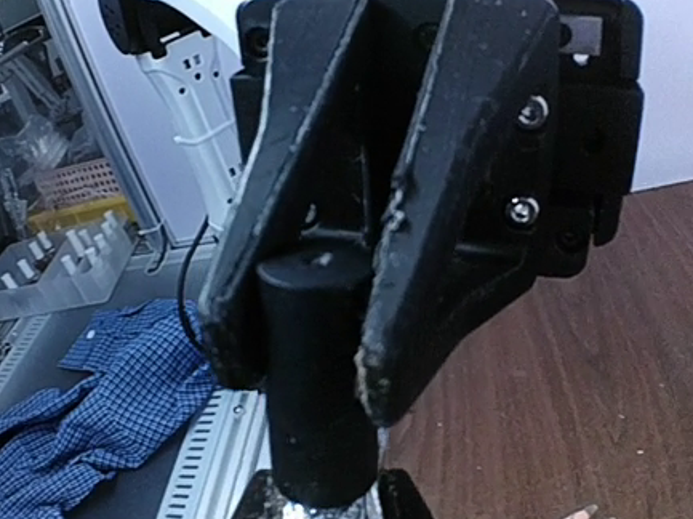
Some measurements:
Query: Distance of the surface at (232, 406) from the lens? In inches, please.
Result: 21.1 inches
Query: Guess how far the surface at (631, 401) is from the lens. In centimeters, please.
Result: 41.9 centimeters
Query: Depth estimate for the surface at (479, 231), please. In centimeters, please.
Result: 11.0 centimeters
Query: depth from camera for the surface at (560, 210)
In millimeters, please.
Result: 119 millimeters
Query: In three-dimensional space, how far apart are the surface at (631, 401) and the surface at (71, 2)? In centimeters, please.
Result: 79.3 centimeters
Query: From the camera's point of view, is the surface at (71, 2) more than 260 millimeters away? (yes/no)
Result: Yes
